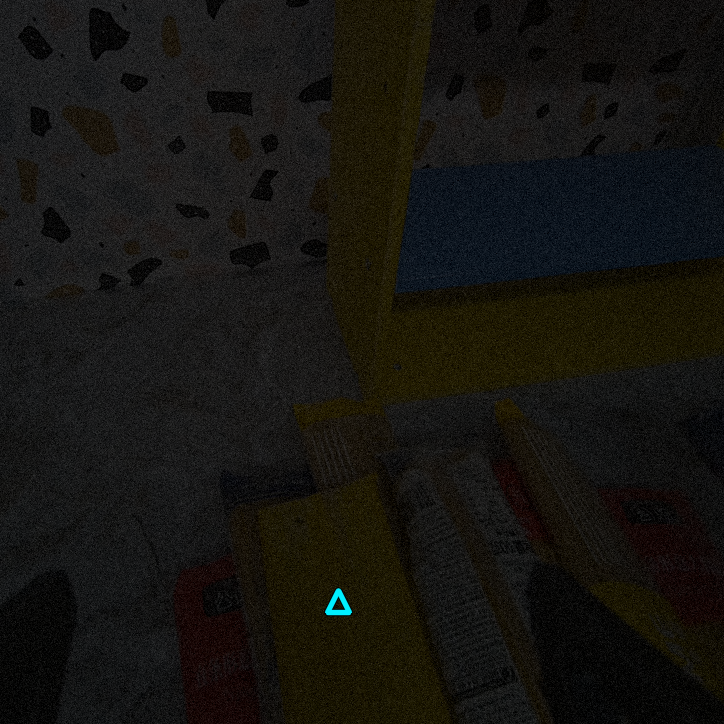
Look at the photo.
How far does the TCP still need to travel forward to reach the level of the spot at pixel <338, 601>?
4.4 in
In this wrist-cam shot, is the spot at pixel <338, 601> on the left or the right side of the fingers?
Right
